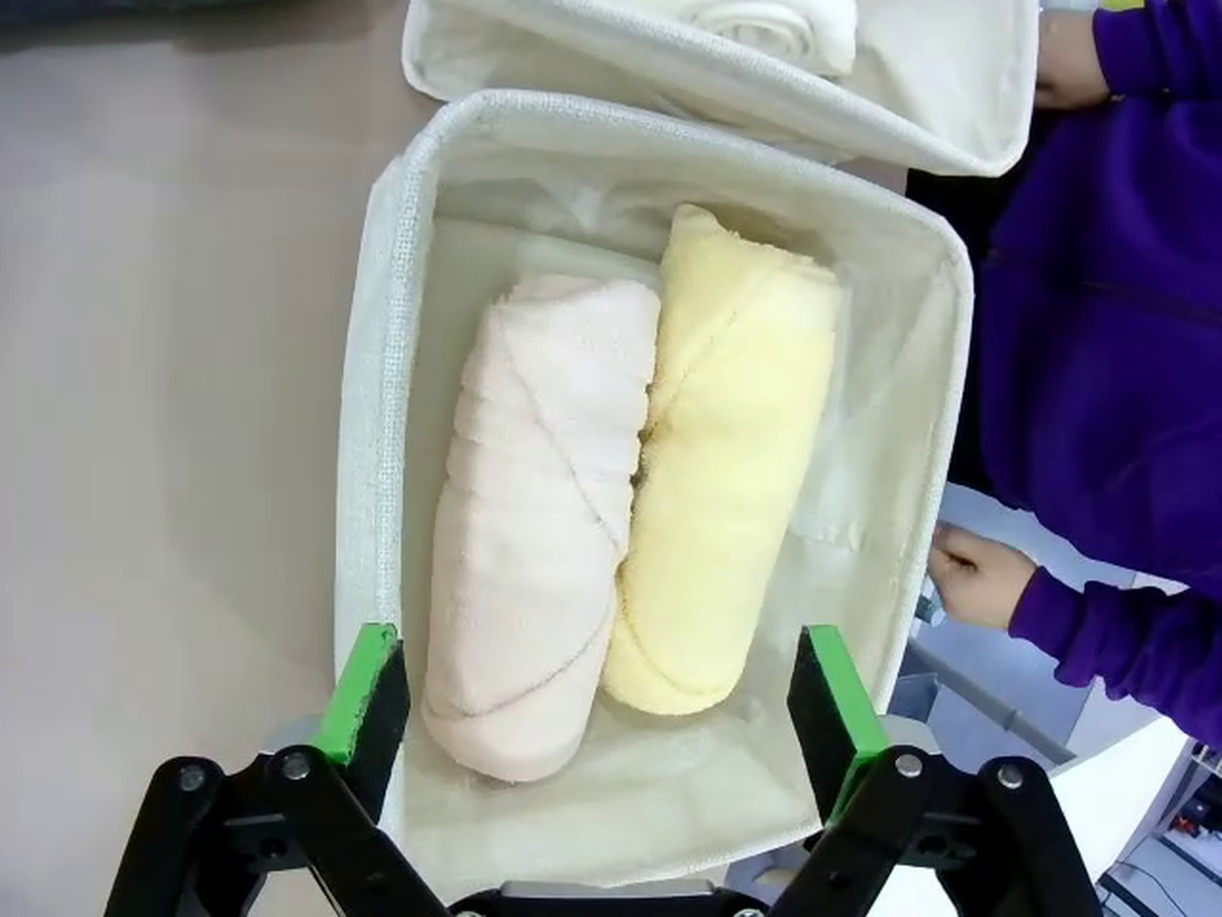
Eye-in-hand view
In reality, the white towel at <548, 415> is 8 cm wide.
Measured across, the yellow towel at <749, 310> comes to 7 cm.
